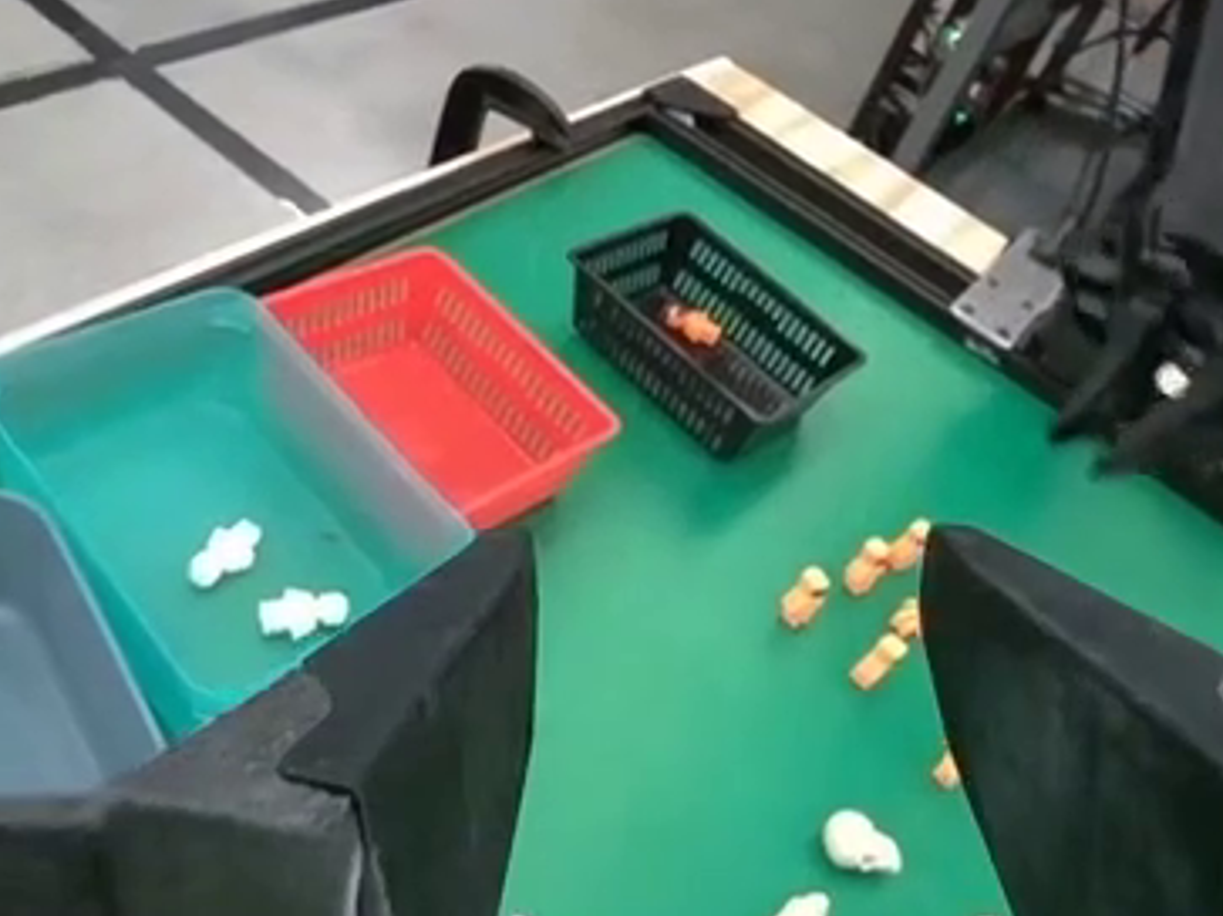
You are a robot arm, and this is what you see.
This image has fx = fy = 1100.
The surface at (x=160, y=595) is 0.0in above the tabletop.
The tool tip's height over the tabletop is 13.3in.
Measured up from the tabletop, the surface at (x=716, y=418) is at 0.9in.
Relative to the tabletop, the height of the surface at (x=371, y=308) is 1.3in.
